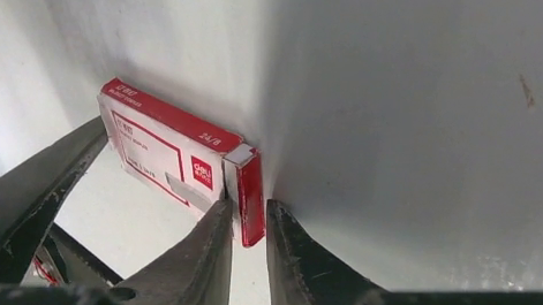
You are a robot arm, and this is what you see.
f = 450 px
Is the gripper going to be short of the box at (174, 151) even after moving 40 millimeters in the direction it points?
no
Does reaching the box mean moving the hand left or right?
left
